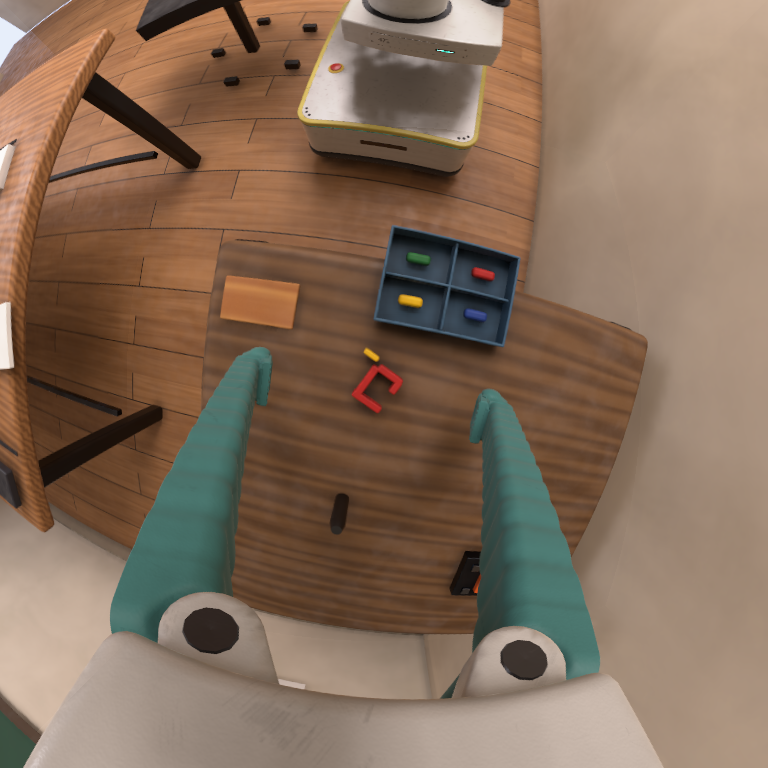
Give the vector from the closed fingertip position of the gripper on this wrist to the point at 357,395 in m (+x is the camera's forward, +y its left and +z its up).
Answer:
(0.046, 0.018, -0.004)

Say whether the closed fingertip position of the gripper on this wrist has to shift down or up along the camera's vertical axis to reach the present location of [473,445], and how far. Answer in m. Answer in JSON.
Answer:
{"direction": "down", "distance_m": 0.066}

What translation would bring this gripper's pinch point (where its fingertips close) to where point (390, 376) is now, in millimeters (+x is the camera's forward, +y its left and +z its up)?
(43, -17, 16)

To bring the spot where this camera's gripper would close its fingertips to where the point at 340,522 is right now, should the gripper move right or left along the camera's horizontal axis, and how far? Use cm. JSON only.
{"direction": "left", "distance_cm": 3.7}

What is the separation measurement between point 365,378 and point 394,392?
34mm

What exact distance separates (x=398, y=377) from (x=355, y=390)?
4.8 cm

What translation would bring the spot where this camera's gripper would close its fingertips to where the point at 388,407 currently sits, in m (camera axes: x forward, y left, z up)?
(0.063, -0.015, -0.019)

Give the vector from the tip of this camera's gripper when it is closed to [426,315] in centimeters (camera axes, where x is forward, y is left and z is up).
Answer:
(4.0, -5.5, 8.1)

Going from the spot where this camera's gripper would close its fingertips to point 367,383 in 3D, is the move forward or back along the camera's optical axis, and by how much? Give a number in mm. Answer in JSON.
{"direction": "forward", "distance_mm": 44}

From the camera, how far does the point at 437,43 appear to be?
1.385 feet

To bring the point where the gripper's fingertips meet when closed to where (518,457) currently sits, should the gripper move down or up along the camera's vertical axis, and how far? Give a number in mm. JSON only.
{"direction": "down", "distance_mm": 30}

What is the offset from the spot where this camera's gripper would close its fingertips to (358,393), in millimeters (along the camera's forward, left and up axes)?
(46, 17, -2)

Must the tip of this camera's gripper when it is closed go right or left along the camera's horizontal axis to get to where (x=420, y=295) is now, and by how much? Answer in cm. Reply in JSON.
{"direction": "right", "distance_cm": 4.9}

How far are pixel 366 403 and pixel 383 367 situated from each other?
0.04 metres

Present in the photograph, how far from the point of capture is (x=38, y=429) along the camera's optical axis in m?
1.14

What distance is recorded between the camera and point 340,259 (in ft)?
1.09

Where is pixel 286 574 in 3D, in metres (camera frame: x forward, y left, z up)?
(0.416, 0.145, -0.284)

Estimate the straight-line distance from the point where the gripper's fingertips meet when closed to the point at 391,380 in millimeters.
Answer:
49

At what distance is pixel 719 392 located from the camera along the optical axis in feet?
0.95

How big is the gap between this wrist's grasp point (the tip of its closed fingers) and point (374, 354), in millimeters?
55
